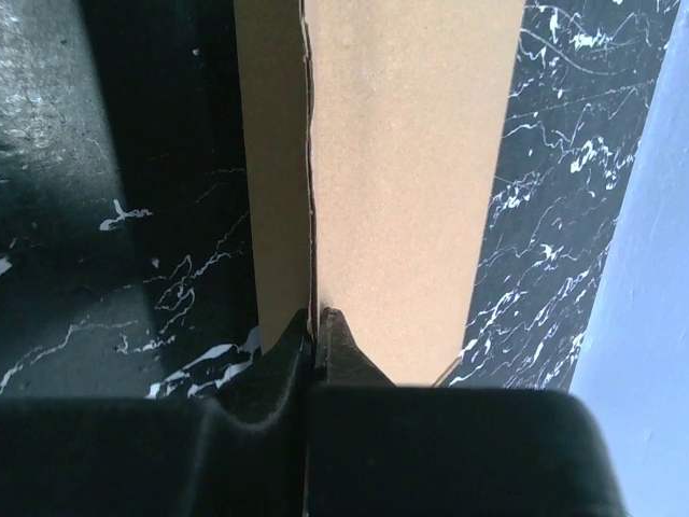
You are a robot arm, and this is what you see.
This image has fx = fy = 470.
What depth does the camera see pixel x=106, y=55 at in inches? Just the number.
4.9

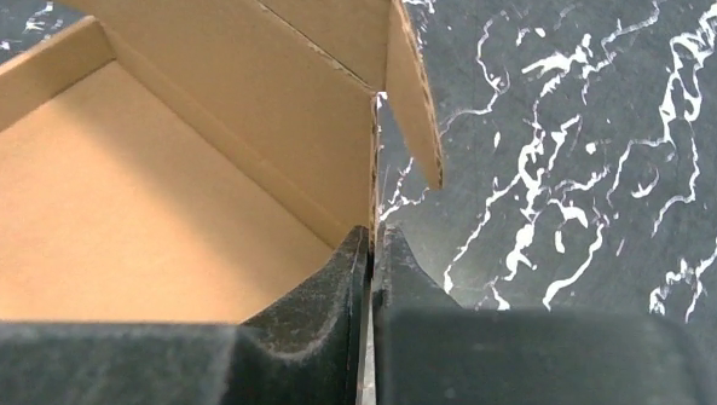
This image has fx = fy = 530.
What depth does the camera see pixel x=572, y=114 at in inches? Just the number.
12.4

